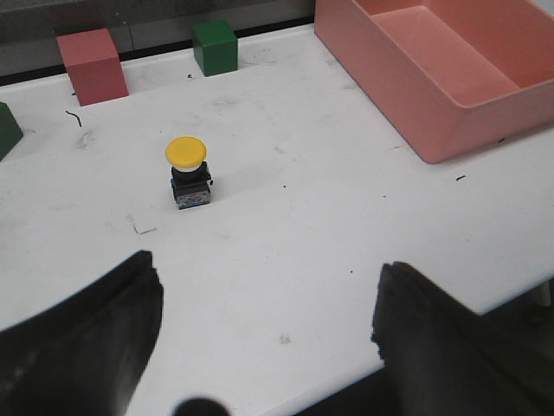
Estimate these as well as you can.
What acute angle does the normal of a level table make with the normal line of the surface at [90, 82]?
approx. 89 deg

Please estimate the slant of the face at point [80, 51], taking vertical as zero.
approx. 88 deg

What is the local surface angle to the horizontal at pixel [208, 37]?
approx. 3 deg

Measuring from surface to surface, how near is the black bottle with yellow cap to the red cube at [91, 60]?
approx. 6.3 inches

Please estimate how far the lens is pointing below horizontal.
approx. 55 deg

